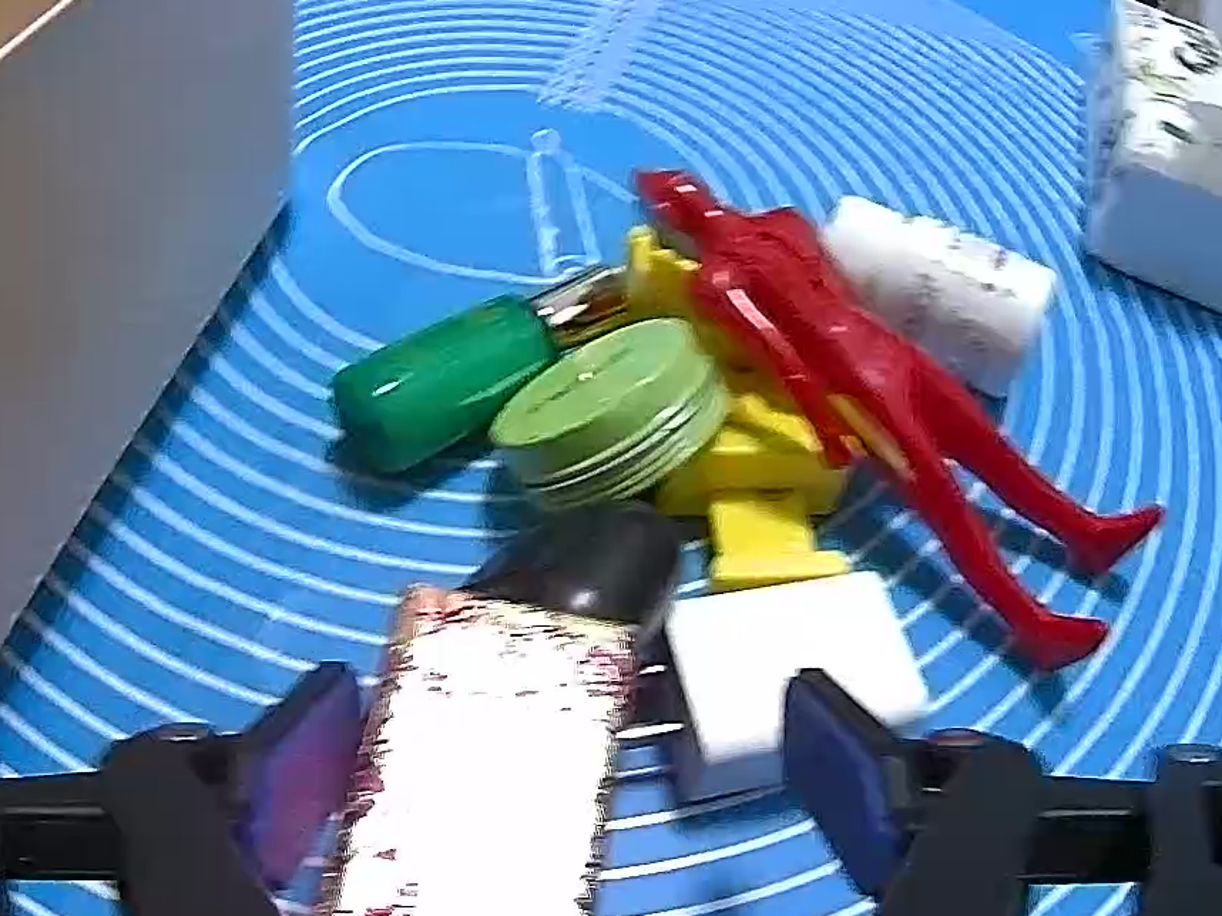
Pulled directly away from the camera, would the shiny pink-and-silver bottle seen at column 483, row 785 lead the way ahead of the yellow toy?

no

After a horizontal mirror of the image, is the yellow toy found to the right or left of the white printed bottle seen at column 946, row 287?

right

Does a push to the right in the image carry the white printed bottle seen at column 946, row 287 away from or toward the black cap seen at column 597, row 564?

away from

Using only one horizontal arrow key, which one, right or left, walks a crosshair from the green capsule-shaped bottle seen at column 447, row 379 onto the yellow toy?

right

